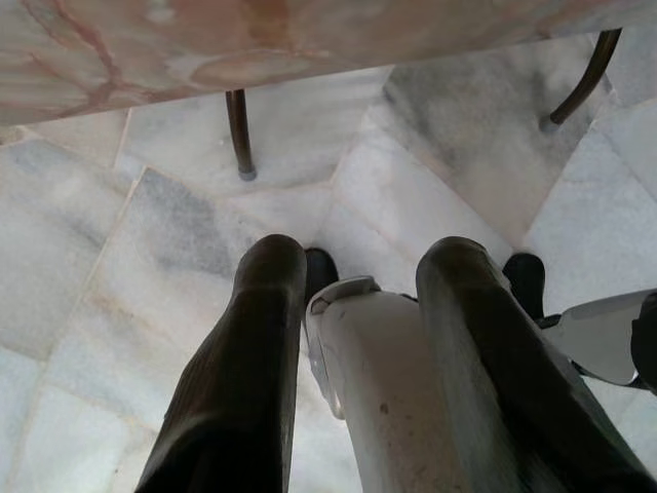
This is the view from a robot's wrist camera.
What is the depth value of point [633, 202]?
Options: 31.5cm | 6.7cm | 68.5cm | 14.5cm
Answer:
68.5cm
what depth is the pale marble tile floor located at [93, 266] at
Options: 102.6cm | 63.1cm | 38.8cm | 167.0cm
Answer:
63.1cm
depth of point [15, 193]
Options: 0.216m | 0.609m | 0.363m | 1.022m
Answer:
0.609m
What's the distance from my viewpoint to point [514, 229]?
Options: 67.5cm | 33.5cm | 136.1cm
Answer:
67.5cm
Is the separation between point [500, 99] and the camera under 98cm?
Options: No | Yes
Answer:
Yes
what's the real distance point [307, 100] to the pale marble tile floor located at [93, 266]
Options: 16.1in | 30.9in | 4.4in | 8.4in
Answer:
16.1in
